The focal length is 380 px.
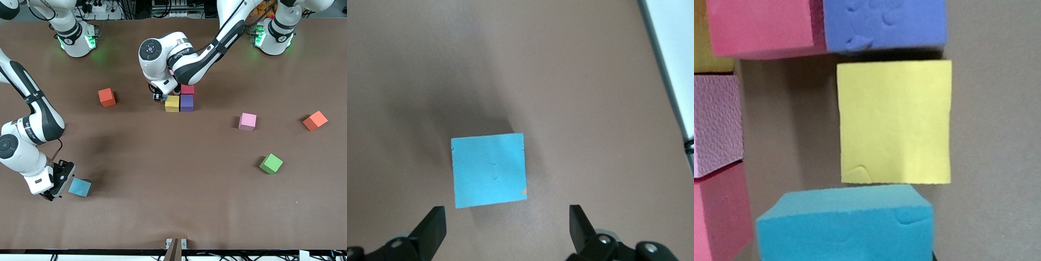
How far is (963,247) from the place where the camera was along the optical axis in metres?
0.257

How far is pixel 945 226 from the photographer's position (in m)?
0.257

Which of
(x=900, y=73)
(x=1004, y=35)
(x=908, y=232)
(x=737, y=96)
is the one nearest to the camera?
(x=908, y=232)

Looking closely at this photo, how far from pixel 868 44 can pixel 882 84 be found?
21mm

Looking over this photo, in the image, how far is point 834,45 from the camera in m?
0.192

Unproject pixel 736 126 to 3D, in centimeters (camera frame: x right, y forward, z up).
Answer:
(-9.1, 26.5, 0.3)

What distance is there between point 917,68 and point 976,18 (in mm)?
74

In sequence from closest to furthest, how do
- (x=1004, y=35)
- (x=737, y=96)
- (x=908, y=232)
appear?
(x=908, y=232) < (x=1004, y=35) < (x=737, y=96)

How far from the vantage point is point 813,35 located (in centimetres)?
19.6

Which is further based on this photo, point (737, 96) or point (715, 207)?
point (737, 96)

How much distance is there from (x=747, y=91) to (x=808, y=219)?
0.171 m

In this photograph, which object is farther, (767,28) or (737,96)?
(737,96)

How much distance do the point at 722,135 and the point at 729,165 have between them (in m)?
0.027

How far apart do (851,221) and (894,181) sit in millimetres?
79

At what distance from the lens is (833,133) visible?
0.261 meters

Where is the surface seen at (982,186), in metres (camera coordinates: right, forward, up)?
(0.076, 0.248, -0.037)

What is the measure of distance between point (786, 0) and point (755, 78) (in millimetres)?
87

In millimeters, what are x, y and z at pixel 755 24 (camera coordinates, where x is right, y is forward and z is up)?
(-59, 198, 55)

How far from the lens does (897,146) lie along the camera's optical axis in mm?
195

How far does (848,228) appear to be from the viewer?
0.396ft

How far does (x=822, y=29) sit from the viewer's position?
8.15 inches

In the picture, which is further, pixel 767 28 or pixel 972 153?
pixel 972 153

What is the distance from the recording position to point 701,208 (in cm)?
22.3
